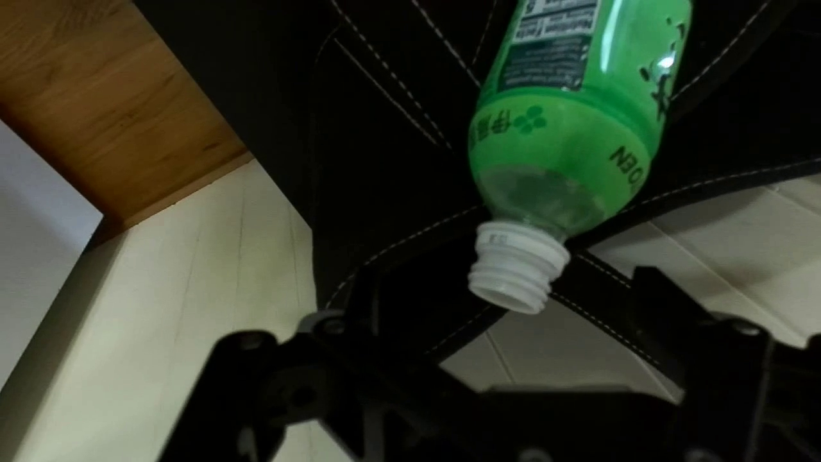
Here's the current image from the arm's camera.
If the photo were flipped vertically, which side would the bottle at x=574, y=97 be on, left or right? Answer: right
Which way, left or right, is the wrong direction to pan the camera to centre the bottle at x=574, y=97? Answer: left
